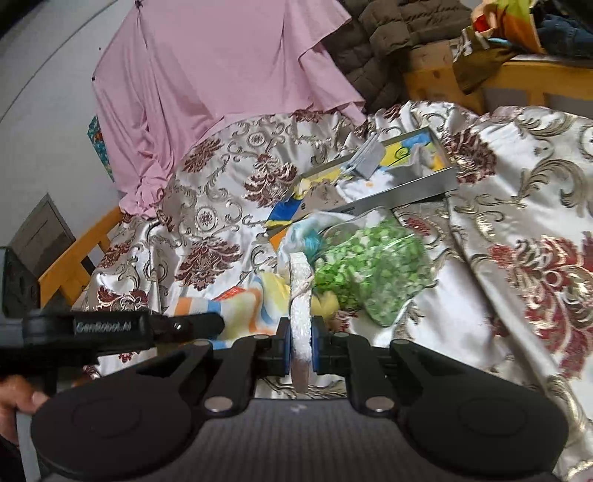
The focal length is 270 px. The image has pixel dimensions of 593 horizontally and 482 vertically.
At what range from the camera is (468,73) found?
41.1cm

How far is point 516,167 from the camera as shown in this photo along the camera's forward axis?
0.909 feet

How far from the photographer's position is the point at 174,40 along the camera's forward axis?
86.5cm

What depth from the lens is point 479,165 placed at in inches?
14.44

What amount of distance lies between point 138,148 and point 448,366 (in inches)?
55.74

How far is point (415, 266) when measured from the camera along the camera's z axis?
0.283 meters

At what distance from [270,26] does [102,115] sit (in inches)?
35.67

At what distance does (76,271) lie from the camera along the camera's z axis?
589mm

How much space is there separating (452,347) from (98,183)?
1636 mm

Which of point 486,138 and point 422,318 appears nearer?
point 422,318

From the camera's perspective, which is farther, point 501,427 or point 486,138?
point 486,138

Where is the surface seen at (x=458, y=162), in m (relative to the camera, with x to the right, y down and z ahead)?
(0.278, -0.166, 0.403)

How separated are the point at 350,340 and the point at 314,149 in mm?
712

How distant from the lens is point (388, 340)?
253 millimetres

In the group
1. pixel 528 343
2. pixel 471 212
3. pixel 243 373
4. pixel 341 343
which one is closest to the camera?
pixel 243 373

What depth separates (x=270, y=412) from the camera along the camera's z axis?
0.054m

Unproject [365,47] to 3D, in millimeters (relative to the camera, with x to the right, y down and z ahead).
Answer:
(218, -697, 696)

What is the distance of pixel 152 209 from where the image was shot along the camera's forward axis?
814 mm

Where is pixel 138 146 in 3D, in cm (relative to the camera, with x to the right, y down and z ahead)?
(-77.2, -53.2, 107.7)

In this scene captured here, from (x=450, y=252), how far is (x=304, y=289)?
0.240 metres

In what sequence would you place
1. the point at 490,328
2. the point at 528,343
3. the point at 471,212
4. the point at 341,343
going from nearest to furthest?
1. the point at 341,343
2. the point at 528,343
3. the point at 490,328
4. the point at 471,212

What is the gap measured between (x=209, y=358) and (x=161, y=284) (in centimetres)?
47.6

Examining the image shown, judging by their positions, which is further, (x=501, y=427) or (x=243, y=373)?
(x=243, y=373)
